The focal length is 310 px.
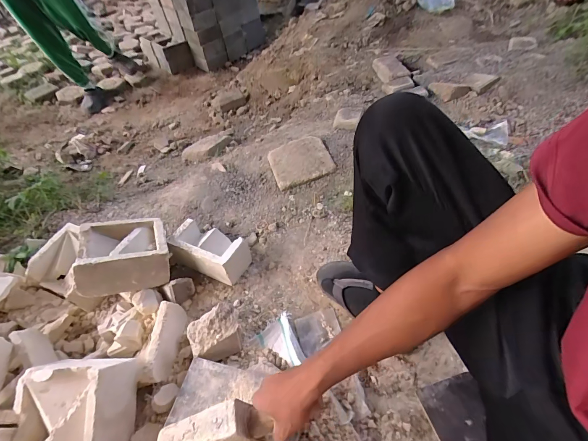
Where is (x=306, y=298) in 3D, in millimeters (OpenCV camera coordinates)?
(31, 198, 782)

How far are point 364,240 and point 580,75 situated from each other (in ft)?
4.100

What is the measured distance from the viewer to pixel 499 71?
1301mm

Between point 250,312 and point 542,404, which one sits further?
point 250,312

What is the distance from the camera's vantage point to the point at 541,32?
155.6 centimetres

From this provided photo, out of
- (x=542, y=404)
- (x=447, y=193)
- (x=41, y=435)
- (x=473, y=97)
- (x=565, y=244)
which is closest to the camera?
(x=565, y=244)

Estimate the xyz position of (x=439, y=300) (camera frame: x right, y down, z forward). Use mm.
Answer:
(171, 93, 363)

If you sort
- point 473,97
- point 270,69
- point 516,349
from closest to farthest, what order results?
point 516,349, point 473,97, point 270,69

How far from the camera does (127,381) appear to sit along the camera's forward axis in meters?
0.610

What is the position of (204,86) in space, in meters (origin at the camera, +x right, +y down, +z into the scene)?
(-0.635, -0.947, 2.190)

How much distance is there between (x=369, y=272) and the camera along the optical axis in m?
0.574

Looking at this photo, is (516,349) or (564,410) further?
(516,349)

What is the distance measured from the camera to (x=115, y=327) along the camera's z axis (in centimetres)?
74.6

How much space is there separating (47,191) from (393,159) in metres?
1.267

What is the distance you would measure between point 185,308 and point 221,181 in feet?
1.656

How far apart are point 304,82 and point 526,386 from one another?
63.78 inches

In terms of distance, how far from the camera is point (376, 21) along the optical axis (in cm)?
193.9

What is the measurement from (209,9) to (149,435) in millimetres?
2380

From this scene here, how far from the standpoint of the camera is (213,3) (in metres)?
2.023

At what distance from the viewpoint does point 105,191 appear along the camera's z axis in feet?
4.023

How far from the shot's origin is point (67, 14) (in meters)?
1.682

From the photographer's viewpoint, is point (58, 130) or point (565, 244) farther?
point (58, 130)

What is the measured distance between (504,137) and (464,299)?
965mm
